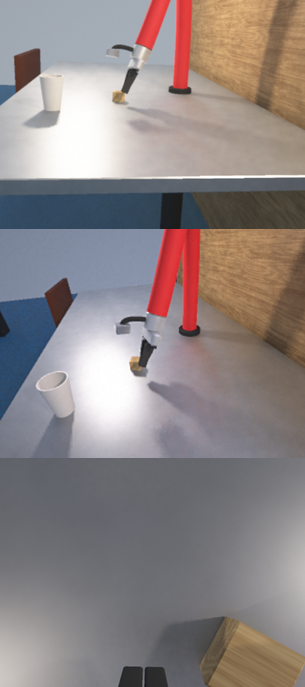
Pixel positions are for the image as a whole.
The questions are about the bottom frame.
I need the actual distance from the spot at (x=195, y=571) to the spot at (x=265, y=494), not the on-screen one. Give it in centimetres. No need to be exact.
Roughly 7 cm.
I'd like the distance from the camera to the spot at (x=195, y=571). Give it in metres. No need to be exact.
Looks like 0.14 m.
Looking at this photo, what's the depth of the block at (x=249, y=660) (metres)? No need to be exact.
It's 0.10 m away.
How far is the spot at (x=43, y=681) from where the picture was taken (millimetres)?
Around 148 mm.
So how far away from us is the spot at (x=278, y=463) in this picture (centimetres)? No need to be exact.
Depth: 15 cm.
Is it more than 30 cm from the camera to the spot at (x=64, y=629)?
nope
